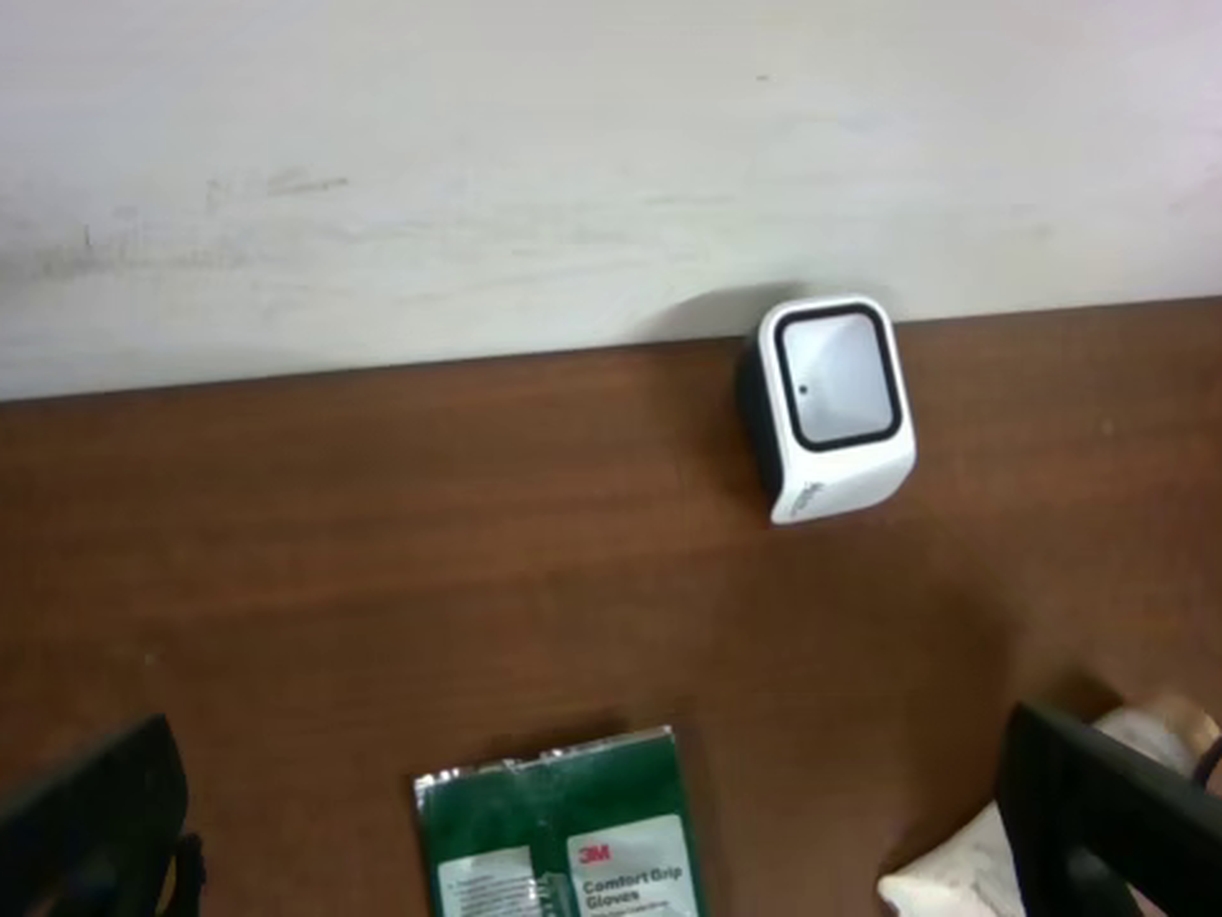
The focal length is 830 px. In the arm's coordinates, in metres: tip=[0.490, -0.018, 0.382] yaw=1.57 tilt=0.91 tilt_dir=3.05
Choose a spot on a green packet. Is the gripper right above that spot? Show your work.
Green packet: at (556, 831)
Where the gripper would land: (507, 834)
Gap right in the picture: about 0.026 m
Gap up in the picture: about 0.001 m
Picture right, in the arm's axes = (cos(yaw), sin(yaw)) = (cos(1.57), sin(1.57)) = (0.001, 1.000)
Picture up, in the arm's axes = (-sin(yaw), cos(yaw)) = (-1.000, 0.001)
Move = gap right * picture right + gap up * picture up = 0.026 * (0.001, 1.000) + 0.001 * (-1.000, 0.001) = (-0.001, 0.026) m
Goal = tip + move = (0.490, -0.018) + (-0.001, 0.026) = (0.489, 0.008) m
Length of the move = sqrt((-0.001)^2 + 0.026^2) = 0.026 m
Lined up (within 0.02 m)? 0.026 >= 0.02, so no
